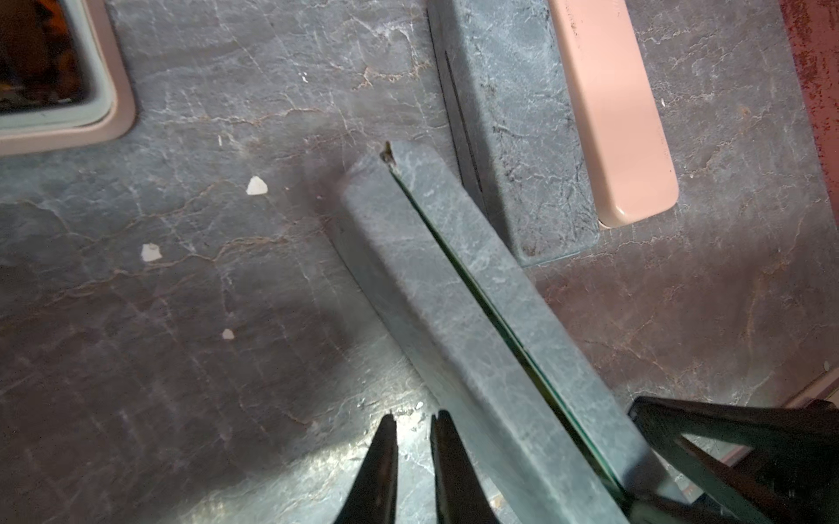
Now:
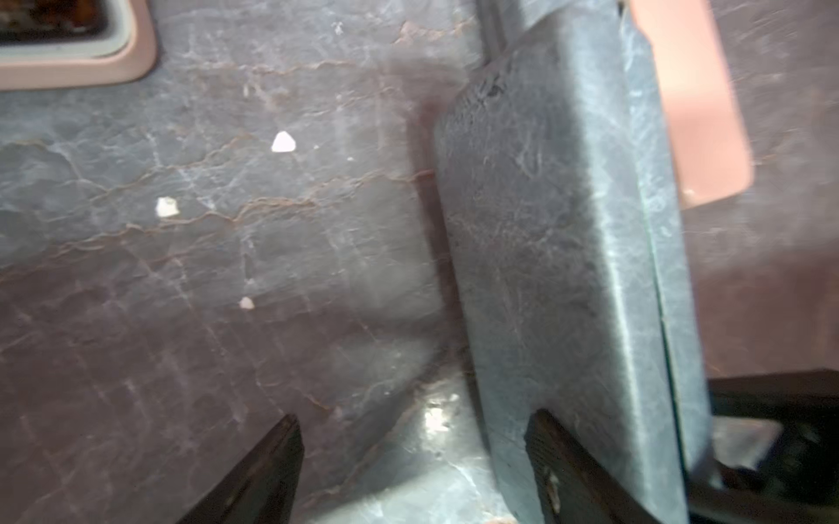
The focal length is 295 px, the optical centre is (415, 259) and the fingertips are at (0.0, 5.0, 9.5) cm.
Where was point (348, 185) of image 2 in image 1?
[317, 221]
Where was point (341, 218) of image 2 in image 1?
[312, 251]
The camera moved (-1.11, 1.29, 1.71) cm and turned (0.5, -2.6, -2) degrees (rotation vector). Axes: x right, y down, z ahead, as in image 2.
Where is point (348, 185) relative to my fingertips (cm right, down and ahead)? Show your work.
Match in image 1: (317, 221)
Lens distortion: small
Corrected for the turn = (317, 221) rotated by (-0.5, 2.6, 2) degrees = (333, 221)
Shift in y = 221 - 185 = 36 px
Pixels from centre = 221 - 259 = -38 px
Depth = (focal length · move down - pixels from centre · move ahead) / shift = (295 · 1.29 - (-38) · 1.71) / 36 = (380.55 - (-64.98)) / 36 = 445.53 / 36 = 12.4 cm
Right of the camera ≈ -2.8 cm
Down from the camera ≈ -2.9 cm
Offset = (right, down, depth) - fingertips = (-2.8, -2.9, 12.4) - (0.0, 5.0, 9.5) = (-2.8, -7.9, 2.9) cm
Between the fingers? no
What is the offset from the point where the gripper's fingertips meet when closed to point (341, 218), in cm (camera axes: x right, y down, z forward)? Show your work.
Match in image 1: (312, 251)
Lens distortion: small
Corrected for the turn = (312, 251) rotated by (-0.5, 2.6, 2) degrees = (327, 250)
Shift in y = 250 - 218 = 32 px
Pixels from centre = 250 - 259 = -9 px
Depth = (focal length · move down - pixels from centre · move ahead) / shift = (295 · 1.29 - (-9) · 1.71) / 32 = (380.55 - (-15.39)) / 32 = 395.94 / 32 = 12.4 cm
Right of the camera = (x - centre x) · depth / focal length = (341 - 415) · 12.4 / 295 = -3.1 cm
Down from the camera = (y - centre y) · depth / focal length = (218 - 259) · 12.4 / 295 = -1.7 cm
Offset = (right, down, depth) - fingertips = (-3.1, -1.7, 12.4) - (0.0, 5.0, 9.5) = (-3.1, -6.7, 2.9) cm
Between the fingers? no
